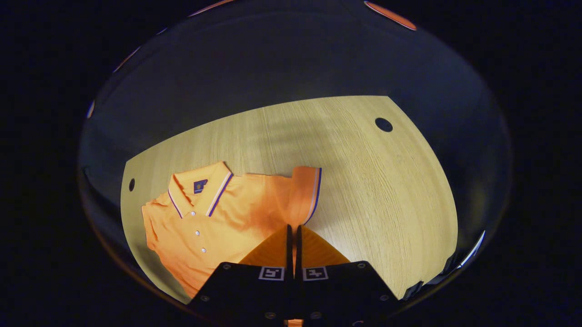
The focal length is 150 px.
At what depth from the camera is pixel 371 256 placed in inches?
7.58

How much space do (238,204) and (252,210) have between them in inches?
1.20

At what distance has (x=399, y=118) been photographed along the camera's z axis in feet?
1.117

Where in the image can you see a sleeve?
(305, 193)

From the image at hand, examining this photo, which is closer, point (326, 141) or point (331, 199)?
point (331, 199)

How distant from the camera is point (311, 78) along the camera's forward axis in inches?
11.53

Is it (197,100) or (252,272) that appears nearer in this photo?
(252,272)

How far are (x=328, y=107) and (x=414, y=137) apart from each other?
0.279 m

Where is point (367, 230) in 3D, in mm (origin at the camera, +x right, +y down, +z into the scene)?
(139, 129, 220)

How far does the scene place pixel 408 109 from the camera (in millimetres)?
388

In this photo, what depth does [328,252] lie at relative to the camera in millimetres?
93

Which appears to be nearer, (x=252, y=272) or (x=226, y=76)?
(x=252, y=272)

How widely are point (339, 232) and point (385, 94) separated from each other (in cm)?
49.9

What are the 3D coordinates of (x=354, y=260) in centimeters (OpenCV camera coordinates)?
(11.3, 19.0, 19.5)

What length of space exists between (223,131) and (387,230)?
0.461 meters

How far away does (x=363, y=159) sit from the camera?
0.287m

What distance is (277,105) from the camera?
380 millimetres

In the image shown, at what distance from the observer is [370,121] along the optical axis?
1.102 ft
